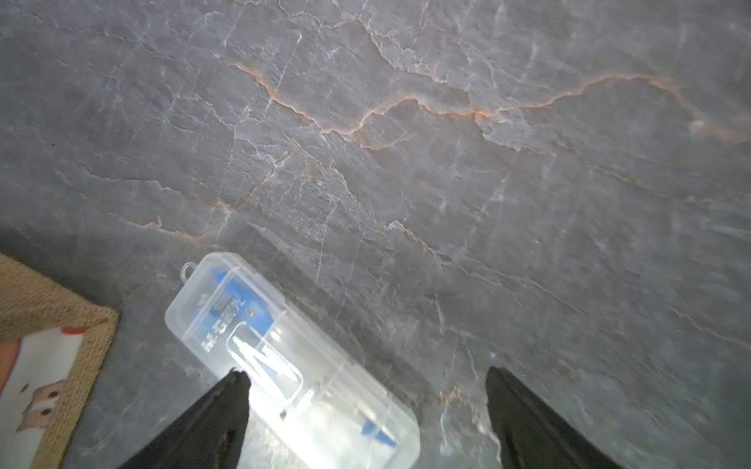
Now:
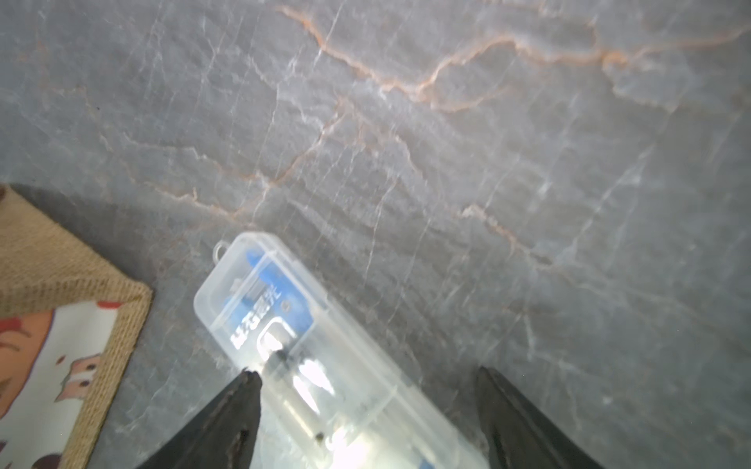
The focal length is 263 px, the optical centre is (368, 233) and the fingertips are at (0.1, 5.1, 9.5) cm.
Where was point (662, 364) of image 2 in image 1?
[525, 324]
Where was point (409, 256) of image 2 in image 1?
[350, 262]
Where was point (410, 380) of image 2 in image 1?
[355, 360]
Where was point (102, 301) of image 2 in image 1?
[67, 327]
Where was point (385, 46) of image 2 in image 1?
[323, 99]
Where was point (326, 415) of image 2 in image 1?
[287, 395]
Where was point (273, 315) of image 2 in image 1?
[239, 320]
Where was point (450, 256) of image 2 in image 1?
[380, 260]
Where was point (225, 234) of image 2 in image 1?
[191, 256]
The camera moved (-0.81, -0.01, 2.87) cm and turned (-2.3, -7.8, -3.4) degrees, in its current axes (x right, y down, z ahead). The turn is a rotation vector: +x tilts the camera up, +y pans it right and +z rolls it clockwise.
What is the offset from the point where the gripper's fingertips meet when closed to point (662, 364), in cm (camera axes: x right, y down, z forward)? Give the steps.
Same point in image 1: (525, 324)
Lens distortion: small
With the camera's turn undone = (525, 324) rotated by (2.3, 7.8, 3.4) degrees = (569, 331)
Parallax in x = 569 - 662 = -93 px
Pixels from centre = 569 - 368 = 201 px
Depth = (focal length * move right - pixels from centre * move ahead) / parallax = (263 * (-0.81) - 201 * 2.87) / (-93) = (-213.03 - 576.87) / (-93) = -789.9 / (-93) = 8.5 cm
Right of the camera ~ 9.5 cm
Down from the camera ~ 3.9 cm
From the fingertips = (right, down, depth) - fingertips = (9.5, 3.9, 8.5) - (0.1, 5.1, 9.5) = (9.4, -1.2, -1.0) cm
Between the fingers? no
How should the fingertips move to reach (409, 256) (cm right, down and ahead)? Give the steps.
Same point in image 1: (350, 262)
Lens distortion: small
With the camera's turn undone = (350, 262) rotated by (2.3, 7.8, 3.4) degrees = (384, 251)
Parallax in x = 384 - 409 = -25 px
Pixels from centre = 384 - 368 = 16 px
Depth = (focal length * move right - pixels from centre * move ahead) / parallax = (263 * (-0.81) - 16 * 2.87) / (-25) = (-213.03 - 45.92) / (-25) = -258.95 / (-25) = 10.4 cm
Right of the camera = (x - centre x) * depth / focal length = (409 - 368) * 10.4 / 263 = 1.6 cm
Down from the camera = (y - centre y) * depth / focal length = (256 - 233) * 10.4 / 263 = 0.9 cm
From the fingertips = (right, down, depth) - fingertips = (1.6, 0.9, 10.4) - (0.1, 5.1, 9.5) = (1.5, -4.2, 0.9) cm
Between the fingers? no
